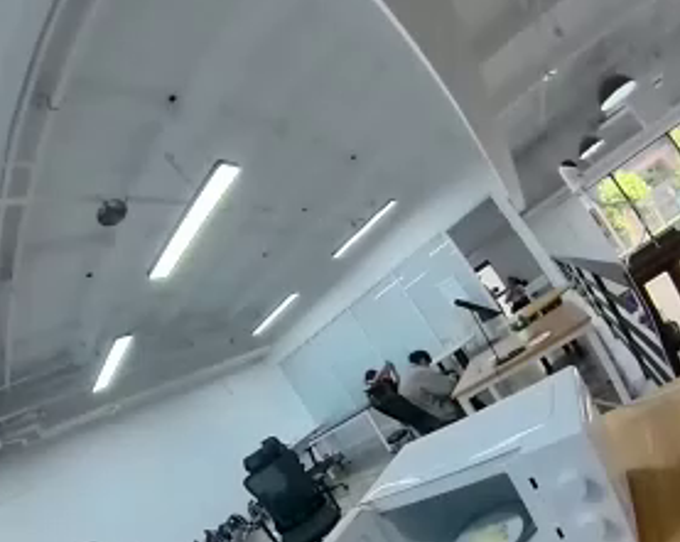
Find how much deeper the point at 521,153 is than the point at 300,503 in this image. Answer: About 12.1 ft.
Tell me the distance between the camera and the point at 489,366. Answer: About 7.9 ft.
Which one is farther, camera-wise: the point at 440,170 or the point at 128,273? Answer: The point at 440,170.
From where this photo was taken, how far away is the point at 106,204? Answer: About 6.7 ft.
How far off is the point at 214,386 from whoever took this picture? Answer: About 18.7 ft.
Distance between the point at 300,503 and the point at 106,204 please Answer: About 8.5 ft.
